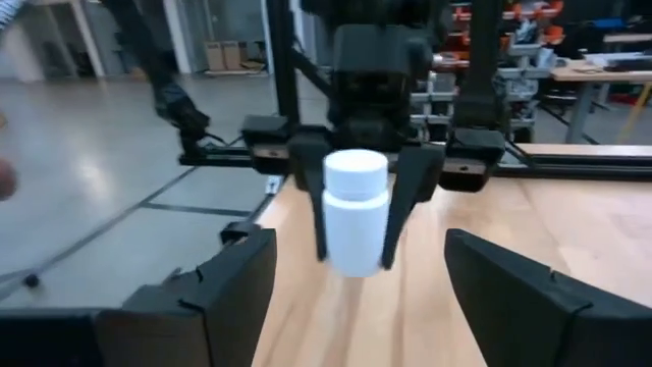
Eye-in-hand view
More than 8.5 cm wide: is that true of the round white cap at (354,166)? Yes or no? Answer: No.
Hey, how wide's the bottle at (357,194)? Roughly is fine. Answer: Close to 4 cm.
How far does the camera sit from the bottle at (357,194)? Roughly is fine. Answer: Roughly 18 cm.
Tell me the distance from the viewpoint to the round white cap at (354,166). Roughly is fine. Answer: The depth is 18 cm.
